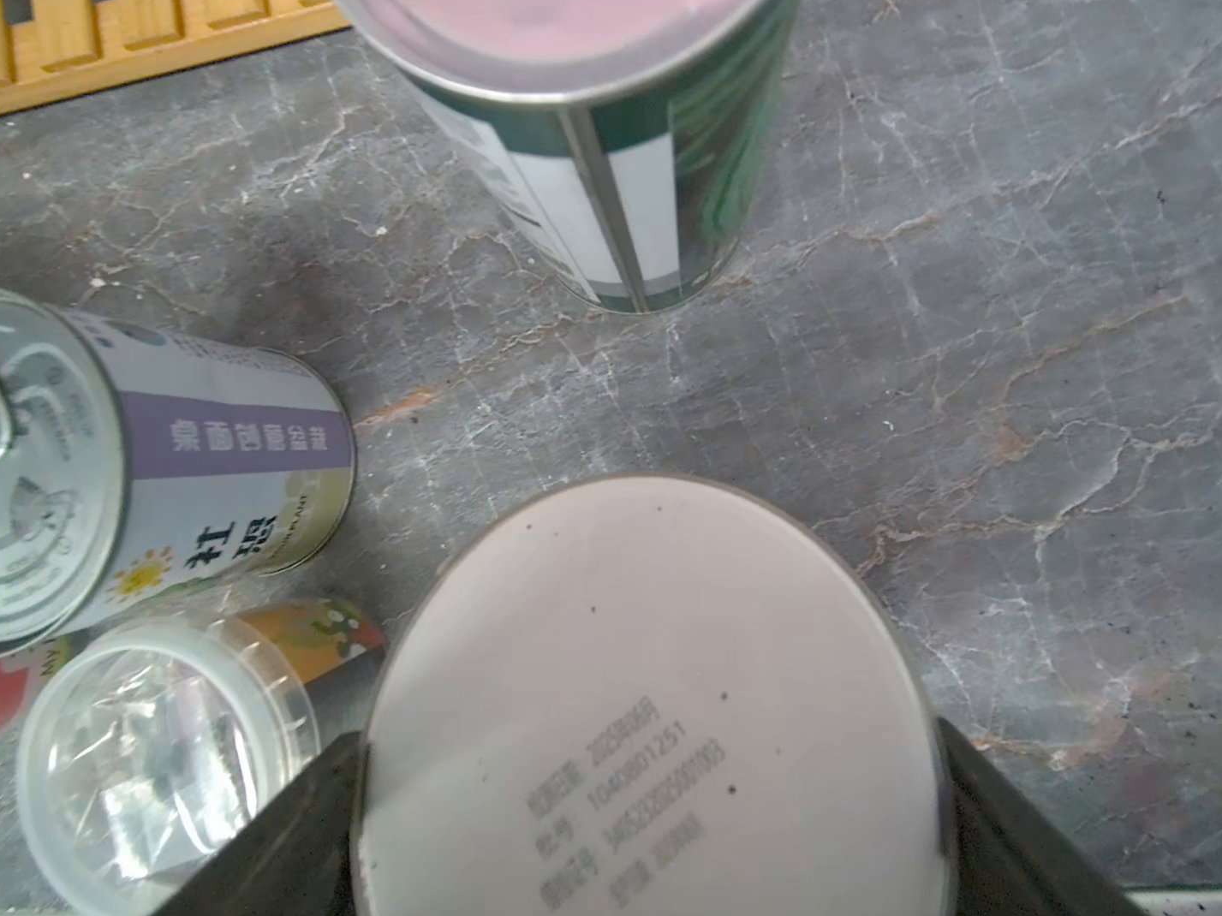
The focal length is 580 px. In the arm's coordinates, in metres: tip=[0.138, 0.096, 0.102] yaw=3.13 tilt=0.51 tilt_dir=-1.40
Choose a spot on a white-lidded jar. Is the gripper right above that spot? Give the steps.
White-lidded jar: pixel (172, 730)
Spot straight below the gripper: (640, 776)
Gap right in the picture ≈ -0.118 m
Gap up in the picture ≈ -0.012 m (measured parallel to the ground, though from here the point appears above the landing spot)
Picture right, in the arm's axes = (cos(yaw), sin(yaw)) = (cos(3.13), sin(3.13)) = (-1.000, 0.012)
Picture up, in the arm's axes = (-sin(yaw), cos(yaw)) = (-0.012, -1.000)
Move = gap right * picture right + gap up * picture up = -0.118 * (-1.000, 0.012) + (-0.012) * (-0.012, -1.000) = (0.118, 0.011) m
New position = tip + move = (0.138, 0.096) + (0.118, 0.011) = (0.256, 0.107) m
Length of the move = sqrt(0.118^2 + 0.011^2) = 0.119 m
Lined up (within 0.02 m)? 0.119 >= 0.02, so no
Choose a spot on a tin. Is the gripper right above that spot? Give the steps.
Tin: pixel (69, 462)
Spot straight below the gripper: (640, 776)
Gap right in the picture ≈ -0.126 m
Gap up in the picture ≈ 0.048 m
Picture right, in the arm's axes = (cos(yaw), sin(yaw)) = (cos(3.13), sin(3.13)) = (-1.000, 0.012)
Picture up, in the arm's axes = (-sin(yaw), cos(yaw)) = (-0.012, -1.000)
Move = gap right * picture right + gap up * picture up = -0.126 * (-1.000, 0.012) + 0.048 * (-0.012, -1.000) = (0.125, -0.050) m
New position = tip + move = (0.138, 0.096) + (0.125, -0.050) = (0.263, 0.046) m
Length of the move = sqrt(0.125^2 + (-0.050)^2) = 0.135 m
Lined up (within 0.02 m)? 0.135 >= 0.02, so no
